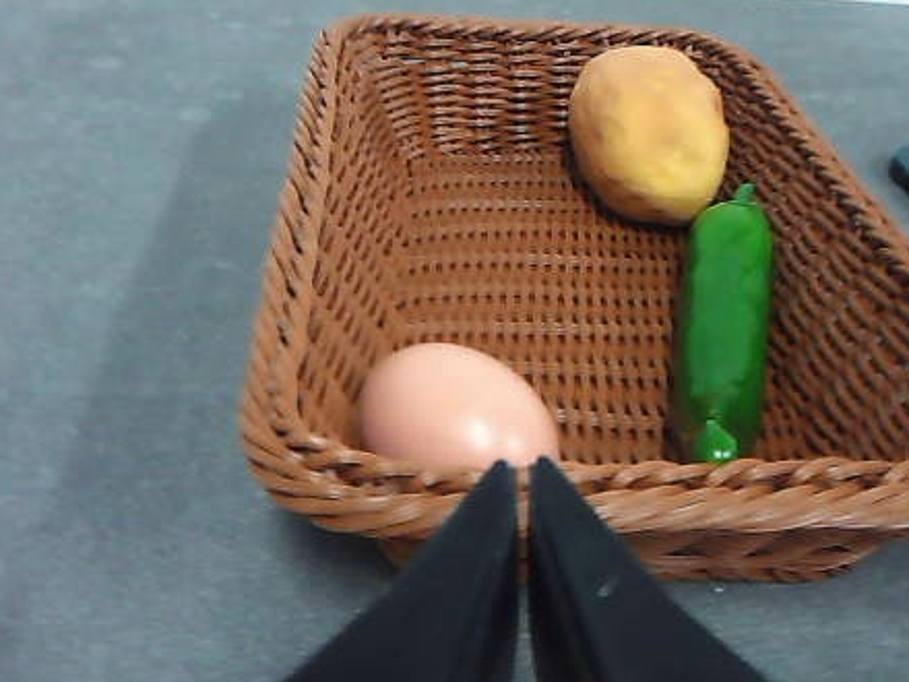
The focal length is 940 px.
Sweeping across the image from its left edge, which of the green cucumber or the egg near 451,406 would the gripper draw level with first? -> the egg
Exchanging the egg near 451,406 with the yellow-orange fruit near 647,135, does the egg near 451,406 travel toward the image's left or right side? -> right
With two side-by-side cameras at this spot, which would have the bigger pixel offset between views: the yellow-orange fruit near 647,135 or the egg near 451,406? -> the egg
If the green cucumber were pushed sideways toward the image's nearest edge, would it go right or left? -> right
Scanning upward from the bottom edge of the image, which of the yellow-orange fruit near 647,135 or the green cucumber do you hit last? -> the yellow-orange fruit
